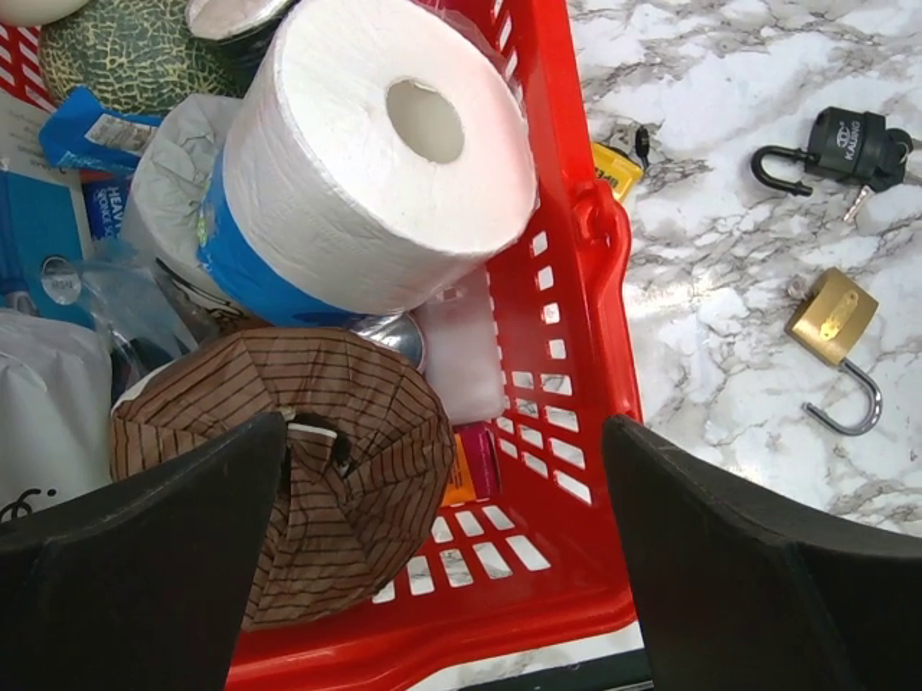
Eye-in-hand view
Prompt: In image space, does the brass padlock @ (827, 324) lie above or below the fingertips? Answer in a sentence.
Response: The brass padlock @ (827, 324) appears above the fingertips in the picture.

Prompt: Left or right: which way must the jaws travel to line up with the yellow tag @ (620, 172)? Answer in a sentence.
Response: Relative to my fingers, the yellow tag @ (620, 172) is on my right.

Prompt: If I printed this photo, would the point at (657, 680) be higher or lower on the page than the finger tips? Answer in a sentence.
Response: The point at (657, 680) is lower in the photo.

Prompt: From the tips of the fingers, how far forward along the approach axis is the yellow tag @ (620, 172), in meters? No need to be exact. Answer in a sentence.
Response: Looking down the gripper's axis, the fingertips are behind the yellow tag @ (620, 172) by 0.30 meters.

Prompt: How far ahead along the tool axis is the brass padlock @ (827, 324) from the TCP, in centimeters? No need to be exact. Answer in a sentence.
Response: The gripper's remaining advance to be level with the brass padlock @ (827, 324) is 23 centimeters.

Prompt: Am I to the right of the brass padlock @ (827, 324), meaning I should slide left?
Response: no

